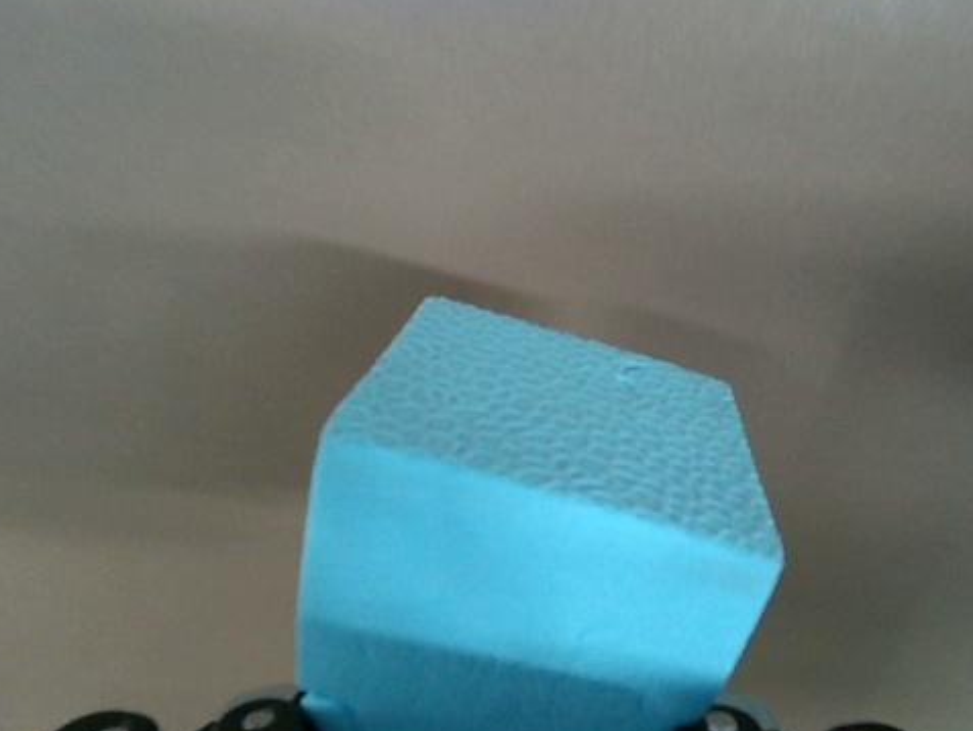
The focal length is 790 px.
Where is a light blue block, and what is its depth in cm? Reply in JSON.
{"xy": [543, 560], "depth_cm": 9.7}
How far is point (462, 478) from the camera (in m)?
0.094
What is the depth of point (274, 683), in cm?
26.5
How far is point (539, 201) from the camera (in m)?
0.205
